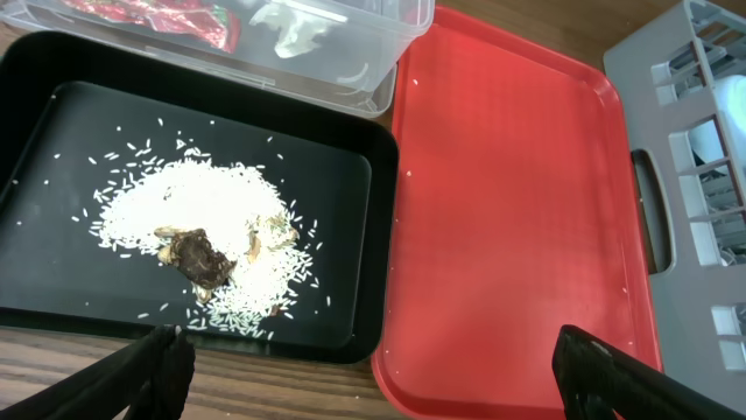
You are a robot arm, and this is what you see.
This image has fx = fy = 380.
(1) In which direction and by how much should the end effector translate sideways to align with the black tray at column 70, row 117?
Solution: With respect to the gripper tips, the lateral displacement of the black tray at column 70, row 117 is 21.8cm left.
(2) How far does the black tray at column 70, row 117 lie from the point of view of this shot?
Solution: The camera sees the black tray at column 70, row 117 at a depth of 26.9cm.
